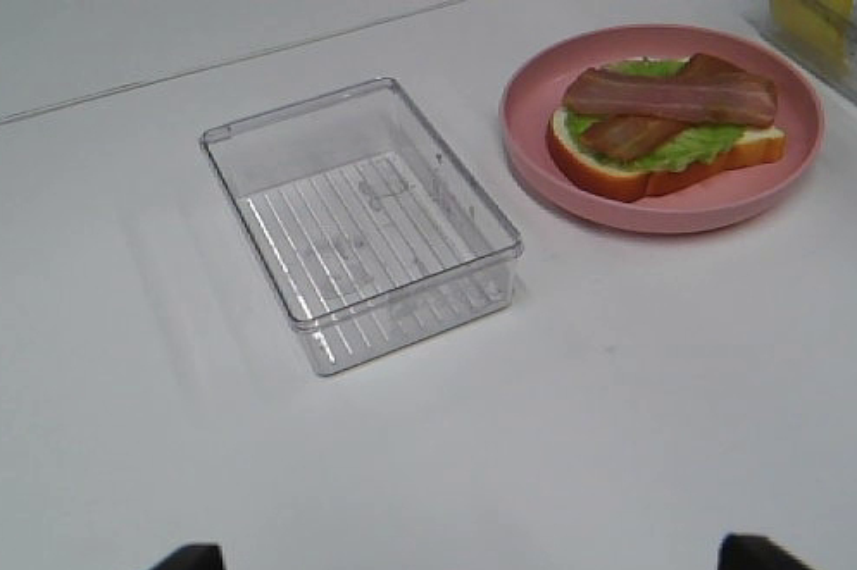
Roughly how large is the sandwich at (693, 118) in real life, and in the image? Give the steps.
Physical size ≈ 15.1 cm
Opposite edges: (547, 146), (776, 103)
Apparent size = √((776 − 547)² + (146 − 103)²) = 233 px
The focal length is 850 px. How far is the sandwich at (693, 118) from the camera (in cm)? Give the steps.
Depth = focal length × physical size ÷ apparent size = 850 × 15.1 ÷ 233 = 55.1 cm
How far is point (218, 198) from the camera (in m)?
0.57
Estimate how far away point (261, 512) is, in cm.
41.3
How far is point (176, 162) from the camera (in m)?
0.60
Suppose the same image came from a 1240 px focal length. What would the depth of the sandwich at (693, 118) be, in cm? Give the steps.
Depth = focal length × physical size ÷ apparent size = 1240 × 15.1 ÷ 233 = 80.4 cm
